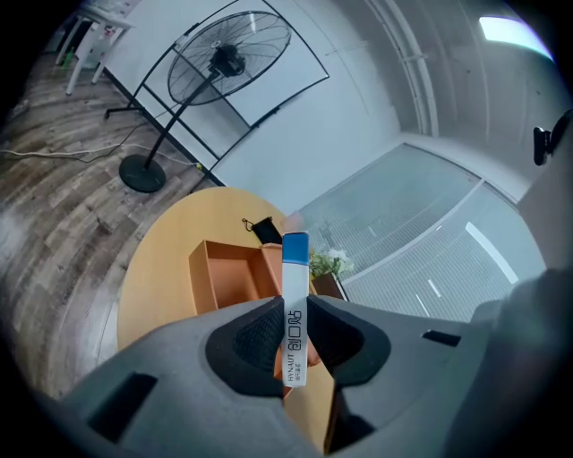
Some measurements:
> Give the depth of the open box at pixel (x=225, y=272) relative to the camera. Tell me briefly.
8.6 inches from the camera.
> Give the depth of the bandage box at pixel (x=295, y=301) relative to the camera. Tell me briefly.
3.9 inches from the camera.
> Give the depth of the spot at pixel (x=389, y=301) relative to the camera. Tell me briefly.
25.9 inches from the camera.
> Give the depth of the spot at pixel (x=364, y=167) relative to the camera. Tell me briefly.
58.6 inches from the camera.
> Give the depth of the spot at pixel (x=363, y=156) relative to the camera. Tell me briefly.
57.9 inches from the camera.
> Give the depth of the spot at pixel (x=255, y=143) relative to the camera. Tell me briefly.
52.7 inches from the camera.
